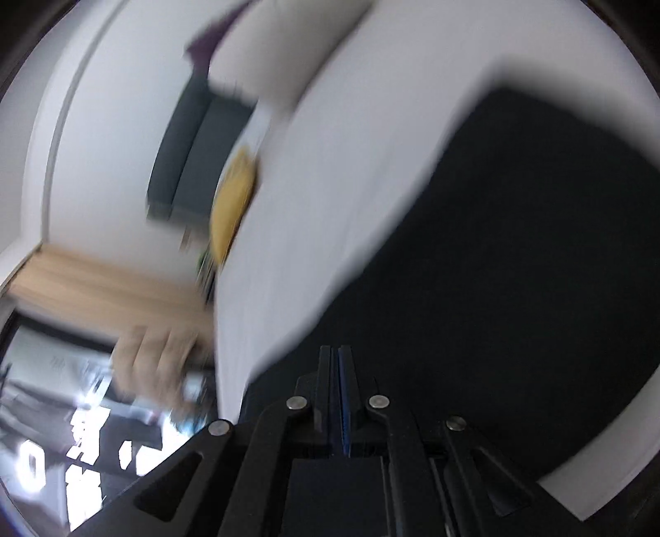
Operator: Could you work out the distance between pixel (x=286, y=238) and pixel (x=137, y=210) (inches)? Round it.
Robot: 83 in
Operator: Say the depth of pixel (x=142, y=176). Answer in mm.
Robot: 1525 mm
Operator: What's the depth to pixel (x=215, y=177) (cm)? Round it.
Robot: 172 cm
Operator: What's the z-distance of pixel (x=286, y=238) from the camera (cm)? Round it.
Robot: 43 cm
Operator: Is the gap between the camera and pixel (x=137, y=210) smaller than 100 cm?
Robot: No
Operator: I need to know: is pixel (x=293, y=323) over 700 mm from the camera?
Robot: No
